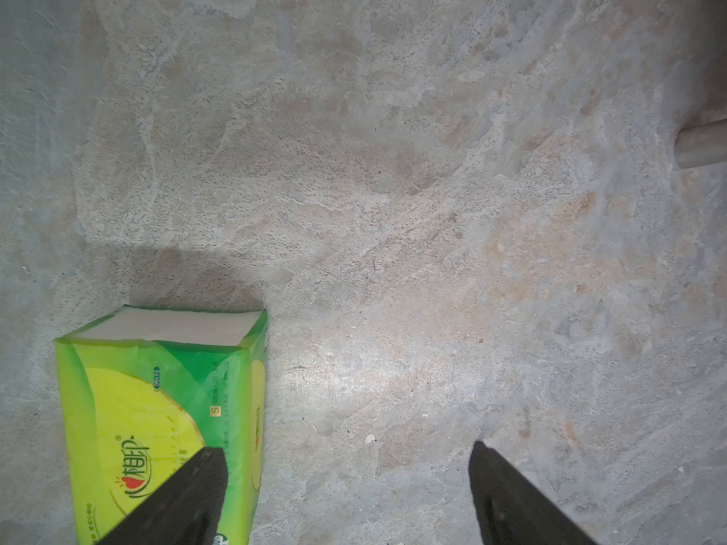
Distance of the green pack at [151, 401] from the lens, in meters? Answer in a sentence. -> Seen from the camera, the green pack at [151, 401] lies at a depth of 0.155 m.
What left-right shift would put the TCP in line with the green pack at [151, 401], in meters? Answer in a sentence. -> The lateral move that lines the hand up with the green pack at [151, 401] is 0.101 m to the left.
